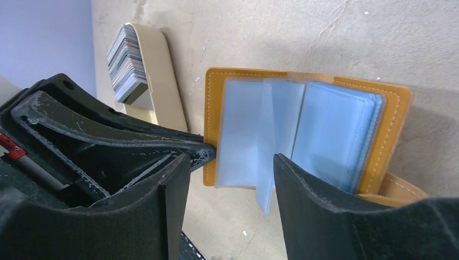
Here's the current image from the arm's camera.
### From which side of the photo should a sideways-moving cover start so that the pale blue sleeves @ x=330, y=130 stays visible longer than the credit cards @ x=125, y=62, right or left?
Left

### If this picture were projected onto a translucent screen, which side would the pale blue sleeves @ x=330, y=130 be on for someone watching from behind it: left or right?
Left

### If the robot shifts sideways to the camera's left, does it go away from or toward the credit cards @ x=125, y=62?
Toward

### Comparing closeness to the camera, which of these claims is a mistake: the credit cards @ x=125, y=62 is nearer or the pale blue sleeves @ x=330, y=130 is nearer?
The credit cards is nearer

